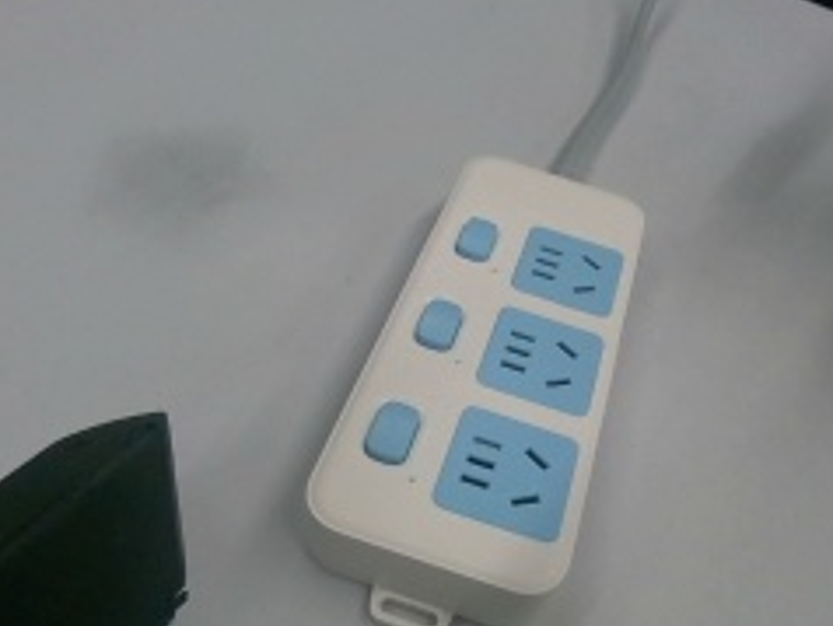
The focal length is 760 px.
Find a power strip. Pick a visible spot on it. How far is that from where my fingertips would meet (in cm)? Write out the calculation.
Where the fingertips would meet: at (541, 439), depth ≈ 11.4 cm
Power strip: at (481, 396), depth ≈ 22.1 cm
Forward = object depth - fingertip depth = 22.1 - 11.4 = 10.7 cm
Right of the fingertips ≈ -0.8 cm
Down from the fingertips ≈ -0.5 cm
Total distance = sqrt(forward^2 + right^2 + down^2) = sqrt(10.7^2 + (-0.8)^2 + (-0.5)^2) = 10.7 cm
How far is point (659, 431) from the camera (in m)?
0.26
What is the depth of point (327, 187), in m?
0.31
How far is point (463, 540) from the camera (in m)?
0.19
